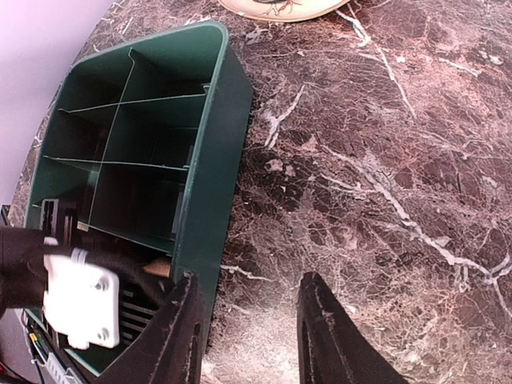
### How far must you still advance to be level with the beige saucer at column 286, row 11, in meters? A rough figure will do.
To be level with the beige saucer, the gripper must still advance 0.27 meters.

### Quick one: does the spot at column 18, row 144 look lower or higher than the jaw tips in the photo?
The spot at column 18, row 144 is higher in the photo.

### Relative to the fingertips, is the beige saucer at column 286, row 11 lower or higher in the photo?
The beige saucer at column 286, row 11 is higher in the photo.

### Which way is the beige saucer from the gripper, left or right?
Aligning the TCP with the beige saucer requires a shift to the right.

